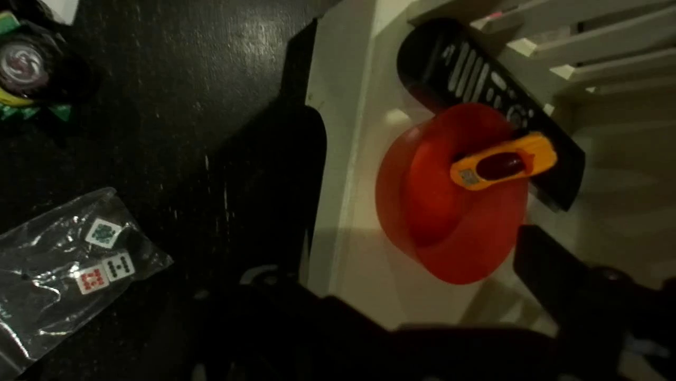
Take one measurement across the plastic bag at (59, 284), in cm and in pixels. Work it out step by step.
Real size: about 7.3 cm
Edges: (17, 226), (87, 322)
Apparent size = sqrt((87 - 17)^2 + (322 - 226)^2) = 119 px
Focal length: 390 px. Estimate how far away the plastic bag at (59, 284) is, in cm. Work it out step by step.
Depth = focal length * real size / apparent size = 390 * 7.3 / 119 = 23.9 cm
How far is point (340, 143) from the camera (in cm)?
27.3
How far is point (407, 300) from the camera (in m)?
0.294
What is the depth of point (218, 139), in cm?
29.4
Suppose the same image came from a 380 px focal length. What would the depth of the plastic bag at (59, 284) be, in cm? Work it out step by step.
Depth = focal length * real size / apparent size = 380 * 7.3 / 119 = 23.3 cm
